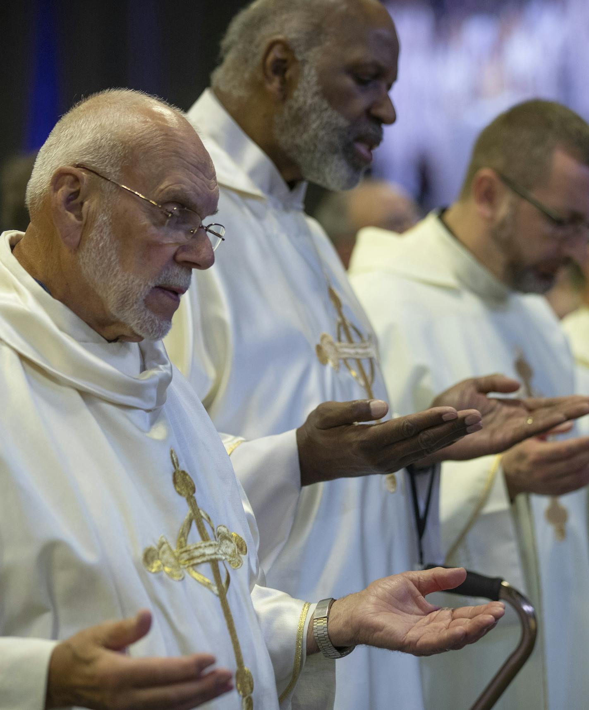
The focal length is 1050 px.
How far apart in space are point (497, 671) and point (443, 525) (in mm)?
573

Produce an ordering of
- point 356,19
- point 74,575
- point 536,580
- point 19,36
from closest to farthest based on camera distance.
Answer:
point 74,575 → point 356,19 → point 536,580 → point 19,36

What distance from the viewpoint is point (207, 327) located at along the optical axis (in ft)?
10.6

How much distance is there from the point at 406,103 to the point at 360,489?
21.1ft

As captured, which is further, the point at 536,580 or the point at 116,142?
the point at 536,580

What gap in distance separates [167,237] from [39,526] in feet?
2.32

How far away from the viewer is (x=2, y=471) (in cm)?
202

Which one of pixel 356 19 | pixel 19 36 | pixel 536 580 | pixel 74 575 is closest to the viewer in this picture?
pixel 74 575

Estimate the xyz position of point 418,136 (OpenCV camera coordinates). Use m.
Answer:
(1.09, -1.92, 9.20)

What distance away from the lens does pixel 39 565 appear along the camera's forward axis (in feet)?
6.53

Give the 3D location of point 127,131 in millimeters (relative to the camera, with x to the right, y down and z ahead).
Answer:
(-374, -499, 2338)

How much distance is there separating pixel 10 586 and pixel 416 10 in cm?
809

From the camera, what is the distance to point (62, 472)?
81.8 inches

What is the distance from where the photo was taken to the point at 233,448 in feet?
9.84

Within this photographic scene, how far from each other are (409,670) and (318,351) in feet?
3.52

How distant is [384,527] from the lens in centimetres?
343

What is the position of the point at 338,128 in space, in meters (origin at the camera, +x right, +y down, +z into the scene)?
(0.15, -0.79, 3.66)

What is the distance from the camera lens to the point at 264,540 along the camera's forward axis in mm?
3098

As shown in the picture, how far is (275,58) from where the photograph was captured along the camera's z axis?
3697mm

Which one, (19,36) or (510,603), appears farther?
(19,36)

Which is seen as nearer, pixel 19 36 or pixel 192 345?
pixel 192 345

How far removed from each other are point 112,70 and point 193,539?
5438 mm

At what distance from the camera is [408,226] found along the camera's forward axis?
22.1 ft
